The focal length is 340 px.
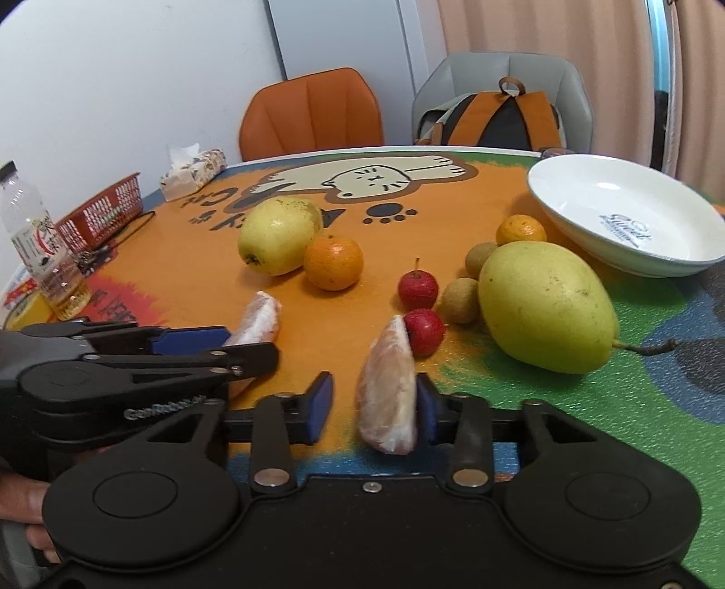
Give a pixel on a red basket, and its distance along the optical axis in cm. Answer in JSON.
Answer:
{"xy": [101, 213], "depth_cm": 47.9}

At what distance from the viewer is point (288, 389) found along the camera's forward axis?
0.610 feet

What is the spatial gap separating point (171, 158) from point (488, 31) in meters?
1.33

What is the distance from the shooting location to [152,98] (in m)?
0.66

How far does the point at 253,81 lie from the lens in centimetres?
96.4

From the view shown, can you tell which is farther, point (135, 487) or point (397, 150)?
point (397, 150)

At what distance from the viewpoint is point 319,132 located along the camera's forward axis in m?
1.03

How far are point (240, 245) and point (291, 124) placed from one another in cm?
95.3

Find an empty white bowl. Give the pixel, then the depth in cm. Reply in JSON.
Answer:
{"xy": [625, 213], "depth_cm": 25.4}

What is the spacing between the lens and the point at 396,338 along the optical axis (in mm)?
138

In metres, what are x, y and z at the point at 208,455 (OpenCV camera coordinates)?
(-0.038, 0.036, 0.065)

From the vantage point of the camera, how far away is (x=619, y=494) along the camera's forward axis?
42 mm

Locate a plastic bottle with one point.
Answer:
(26, 226)

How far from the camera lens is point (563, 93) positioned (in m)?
0.57

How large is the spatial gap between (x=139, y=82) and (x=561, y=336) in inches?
41.31

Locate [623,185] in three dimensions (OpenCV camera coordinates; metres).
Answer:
(0.267, -0.120, 0.270)

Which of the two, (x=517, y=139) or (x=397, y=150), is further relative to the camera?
(x=517, y=139)

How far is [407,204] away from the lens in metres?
0.34

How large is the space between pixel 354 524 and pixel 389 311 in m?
0.18

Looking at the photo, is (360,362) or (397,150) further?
(397,150)
